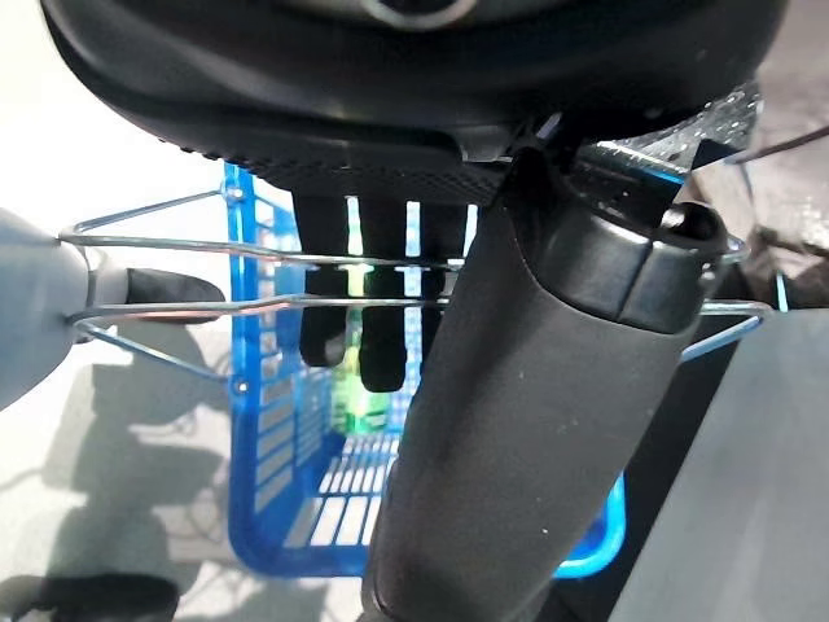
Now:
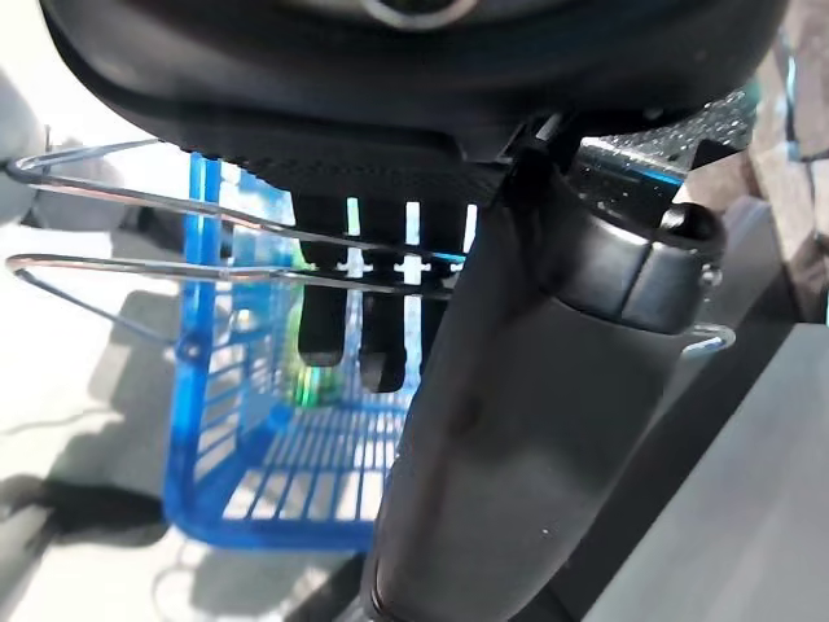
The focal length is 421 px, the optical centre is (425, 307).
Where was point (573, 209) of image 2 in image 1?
on the gripper
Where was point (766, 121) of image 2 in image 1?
hidden
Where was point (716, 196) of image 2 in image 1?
hidden
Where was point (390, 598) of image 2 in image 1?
on the gripper
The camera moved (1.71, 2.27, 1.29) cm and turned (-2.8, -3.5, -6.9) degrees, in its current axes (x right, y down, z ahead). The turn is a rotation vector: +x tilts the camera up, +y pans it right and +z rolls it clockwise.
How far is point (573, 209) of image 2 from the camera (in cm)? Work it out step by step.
Same point in image 1: it moves with the camera, so can't triangulate
Depth ~ 6.6 cm
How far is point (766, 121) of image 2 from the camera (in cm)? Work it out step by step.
Same point in image 1: hidden, so can't triangulate
Depth ~ 83.7 cm
